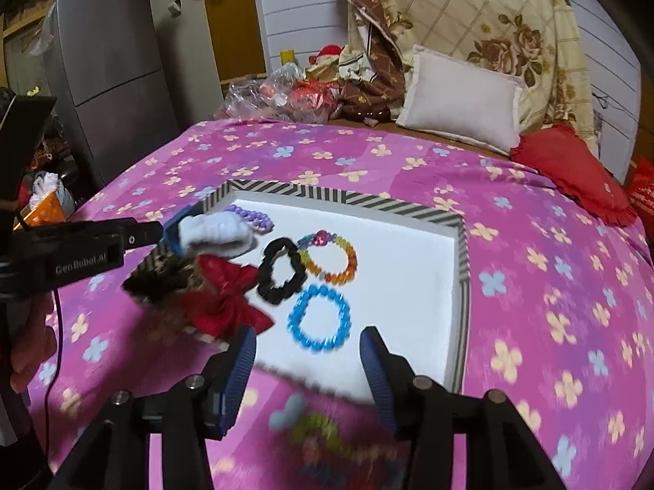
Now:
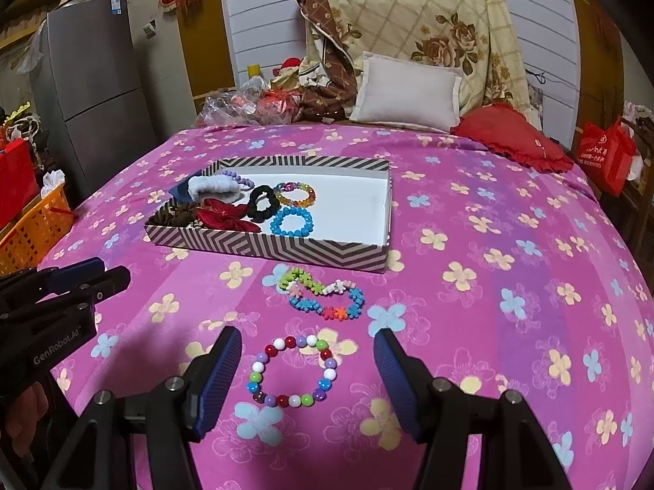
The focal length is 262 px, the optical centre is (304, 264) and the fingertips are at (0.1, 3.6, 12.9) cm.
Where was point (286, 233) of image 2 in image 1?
[310, 342]
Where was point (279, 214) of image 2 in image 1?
[302, 297]
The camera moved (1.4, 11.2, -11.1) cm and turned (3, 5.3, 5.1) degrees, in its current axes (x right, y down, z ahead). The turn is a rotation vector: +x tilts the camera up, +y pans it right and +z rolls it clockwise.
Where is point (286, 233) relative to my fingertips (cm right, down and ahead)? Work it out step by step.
Same point in image 1: (310, 342)
Lens distortion: small
Corrected for the turn = (310, 342) rotated by (-3, -5.3, -5.1) degrees = (293, 357)
Shift in y = 357 - 233 = 124 px
Pixels from centre = 357 - 264 = 93 px
Depth = (focal length × move down - pixels from centre × move ahead) / shift = (262 × 11.2 - 93 × (-11.1)) / 124 = (2934.4 - (-1032.3)) / 124 = 3966.7 / 124 = 32.0 cm
Right of the camera = (x - centre x) × depth / focal length = (286 - 304) × 32.0 / 262 = -2.2 cm
Down from the camera = (y - centre y) × depth / focal length = (233 - 264) × 32.0 / 262 = -3.8 cm
Offset = (right, down, depth) - fingertips = (-2.2, -3.8, 32.0) - (0.1, 3.6, 12.9) = (-2.3, -7.4, 19.1) cm
Would the fingertips close on that exact spot? no
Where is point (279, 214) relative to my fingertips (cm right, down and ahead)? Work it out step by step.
Same point in image 1: (302, 297)
Lens distortion: small
Corrected for the turn = (302, 297) rotated by (-3, -5.3, -5.1) degrees = (281, 312)
Shift in y = 312 - 214 = 98 px
Pixels from centre = 312 - 264 = 48 px
Depth = (focal length × move down - pixels from centre × move ahead) / shift = (262 × 11.2 - 48 × (-11.1)) / 98 = (2934.4 - (-532.8)) / 98 = 3467.2 / 98 = 35.4 cm
Right of the camera = (x - centre x) × depth / focal length = (279 - 304) × 35.4 / 262 = -3.4 cm
Down from the camera = (y - centre y) × depth / focal length = (214 - 264) × 35.4 / 262 = -6.8 cm
Offset = (right, down, depth) - fingertips = (-3.4, -6.8, 35.4) - (0.1, 3.6, 12.9) = (-3.5, -10.4, 22.5) cm
Would the fingertips close on that exact spot? no
